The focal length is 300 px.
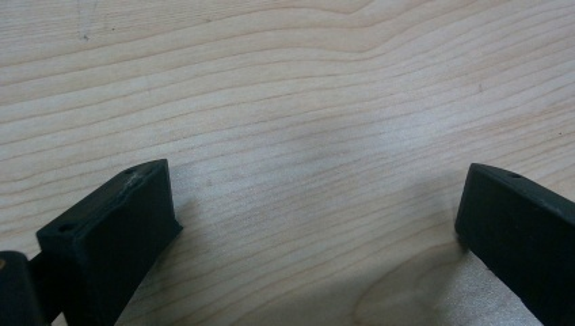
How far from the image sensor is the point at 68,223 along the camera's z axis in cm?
5.6

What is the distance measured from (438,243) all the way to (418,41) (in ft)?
0.293

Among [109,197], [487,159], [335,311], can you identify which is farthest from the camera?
[487,159]

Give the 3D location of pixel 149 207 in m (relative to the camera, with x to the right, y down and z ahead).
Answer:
(-0.034, 0.011, 0.073)

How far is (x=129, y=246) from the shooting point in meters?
0.066

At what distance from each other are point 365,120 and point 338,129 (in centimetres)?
1.2

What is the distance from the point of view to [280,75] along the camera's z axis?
123 millimetres

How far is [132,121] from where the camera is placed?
113 millimetres

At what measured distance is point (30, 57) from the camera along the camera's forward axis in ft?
0.413

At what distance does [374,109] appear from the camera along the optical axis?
0.116 metres

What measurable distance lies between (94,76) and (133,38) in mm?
25

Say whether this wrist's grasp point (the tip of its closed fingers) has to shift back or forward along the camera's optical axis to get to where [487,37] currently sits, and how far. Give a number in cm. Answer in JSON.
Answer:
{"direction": "forward", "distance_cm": 2.0}

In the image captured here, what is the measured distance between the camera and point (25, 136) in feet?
0.363

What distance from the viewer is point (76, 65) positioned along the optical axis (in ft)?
0.408

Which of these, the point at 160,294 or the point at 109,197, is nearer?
the point at 109,197

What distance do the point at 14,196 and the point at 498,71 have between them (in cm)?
19.3

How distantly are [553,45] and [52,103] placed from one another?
0.708 feet

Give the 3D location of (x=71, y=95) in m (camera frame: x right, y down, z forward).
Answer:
(-0.088, -0.027, 0.118)

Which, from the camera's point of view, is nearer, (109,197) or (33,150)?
(109,197)

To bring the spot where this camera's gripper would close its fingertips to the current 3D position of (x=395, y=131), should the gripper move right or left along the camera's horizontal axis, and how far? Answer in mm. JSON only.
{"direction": "right", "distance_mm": 32}

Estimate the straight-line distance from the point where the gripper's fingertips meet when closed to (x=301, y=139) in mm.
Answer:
17

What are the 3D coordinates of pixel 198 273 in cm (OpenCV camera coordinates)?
(-2.8, 3.4, 9.1)

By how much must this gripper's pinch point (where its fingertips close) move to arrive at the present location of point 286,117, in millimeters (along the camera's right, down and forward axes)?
(-10, -25, 1)

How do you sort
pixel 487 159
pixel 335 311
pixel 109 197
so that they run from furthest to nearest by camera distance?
pixel 487 159
pixel 335 311
pixel 109 197

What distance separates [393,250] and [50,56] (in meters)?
0.159

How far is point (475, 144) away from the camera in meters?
0.110
